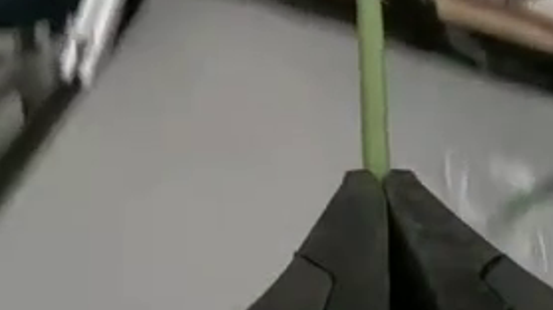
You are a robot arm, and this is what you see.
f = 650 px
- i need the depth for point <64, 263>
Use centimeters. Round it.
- approx. 31 cm
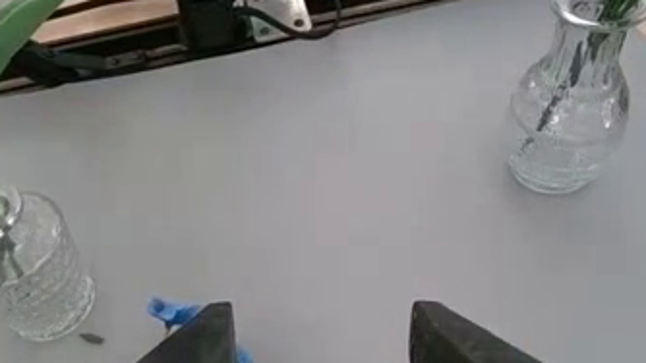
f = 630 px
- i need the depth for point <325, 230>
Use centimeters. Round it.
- approx. 43 cm
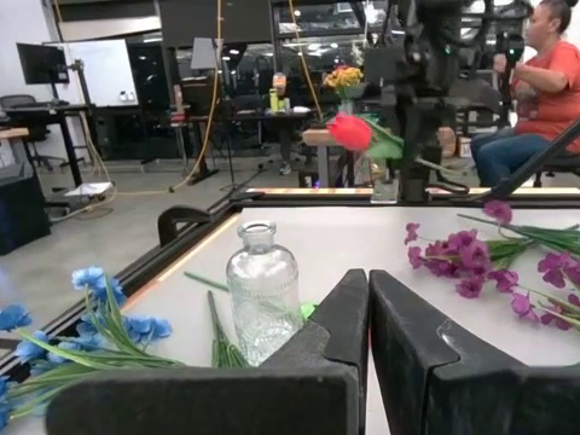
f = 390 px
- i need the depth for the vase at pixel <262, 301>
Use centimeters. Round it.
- approx. 35 cm
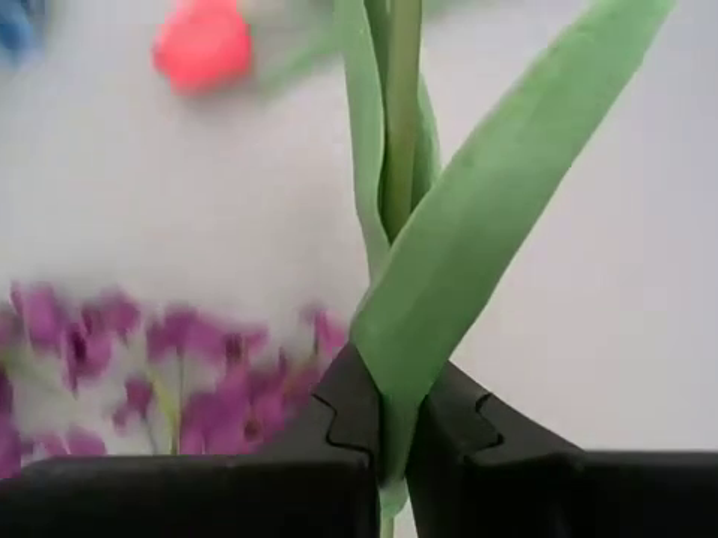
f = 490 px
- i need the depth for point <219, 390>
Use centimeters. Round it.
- approx. 25 cm
